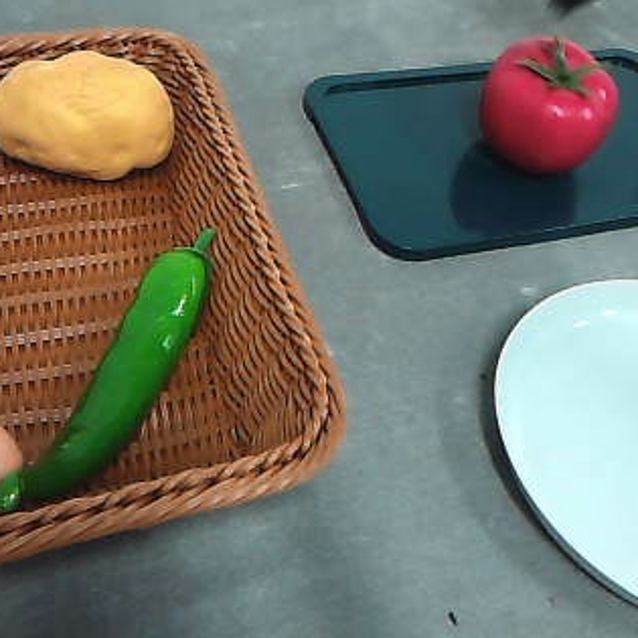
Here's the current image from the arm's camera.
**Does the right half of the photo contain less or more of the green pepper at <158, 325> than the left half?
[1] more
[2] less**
[2]

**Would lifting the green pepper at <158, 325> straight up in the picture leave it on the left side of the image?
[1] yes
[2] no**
[1]

